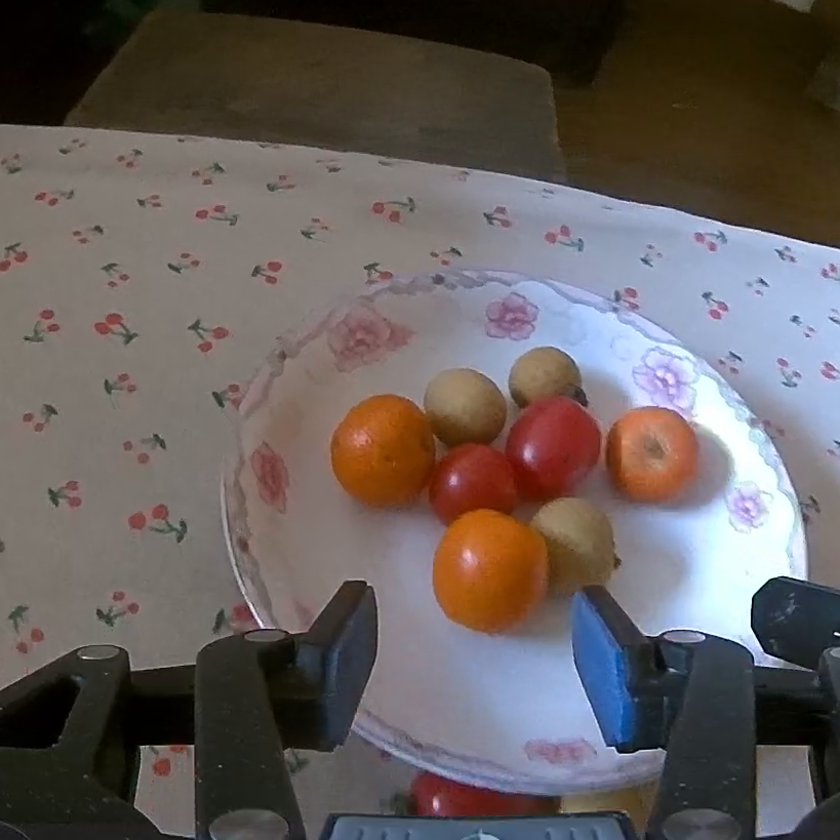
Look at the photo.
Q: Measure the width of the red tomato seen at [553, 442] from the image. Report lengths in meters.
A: I'd put it at 0.028 m.
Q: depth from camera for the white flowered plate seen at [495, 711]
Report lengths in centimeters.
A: Depth: 20.7 cm.
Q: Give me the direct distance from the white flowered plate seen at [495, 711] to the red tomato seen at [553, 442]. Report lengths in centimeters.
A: Looks like 8.6 cm.
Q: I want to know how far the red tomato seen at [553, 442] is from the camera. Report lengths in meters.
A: Looks like 0.243 m.
